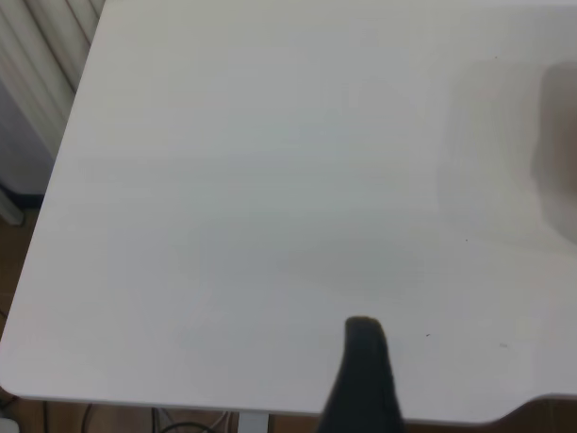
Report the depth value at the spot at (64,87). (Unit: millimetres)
900mm.
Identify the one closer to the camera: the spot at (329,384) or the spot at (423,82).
The spot at (329,384).
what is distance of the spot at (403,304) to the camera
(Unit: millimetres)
486mm.
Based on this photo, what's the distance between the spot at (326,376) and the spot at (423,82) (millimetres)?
324mm.
